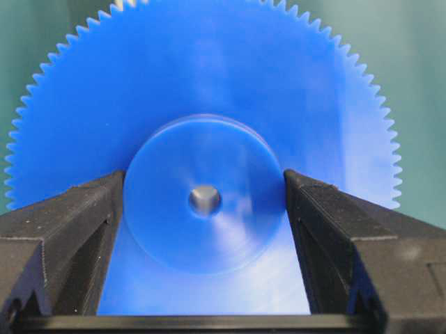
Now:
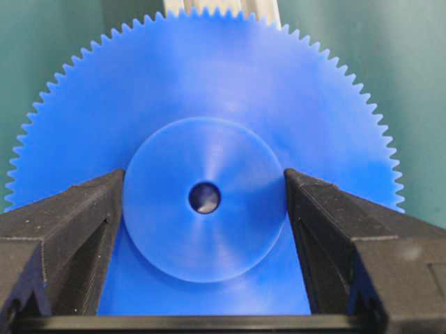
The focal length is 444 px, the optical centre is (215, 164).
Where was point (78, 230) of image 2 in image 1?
on the gripper
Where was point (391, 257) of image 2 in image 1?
on the gripper
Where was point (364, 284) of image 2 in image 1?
on the gripper
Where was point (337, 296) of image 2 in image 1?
on the gripper
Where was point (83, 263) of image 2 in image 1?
on the gripper
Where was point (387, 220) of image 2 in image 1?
on the gripper
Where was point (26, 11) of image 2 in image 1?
out of view
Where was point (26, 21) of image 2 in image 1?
out of view
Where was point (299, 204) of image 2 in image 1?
on the gripper
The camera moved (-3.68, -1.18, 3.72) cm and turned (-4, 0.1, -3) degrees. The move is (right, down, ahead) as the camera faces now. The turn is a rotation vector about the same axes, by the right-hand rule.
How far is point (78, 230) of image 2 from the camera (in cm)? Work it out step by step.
In image 1: it moves with the camera, so can't triangulate
Depth ≈ 12.1 cm
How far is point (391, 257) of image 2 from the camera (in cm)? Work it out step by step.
In image 1: it moves with the camera, so can't triangulate
Depth ≈ 9.2 cm
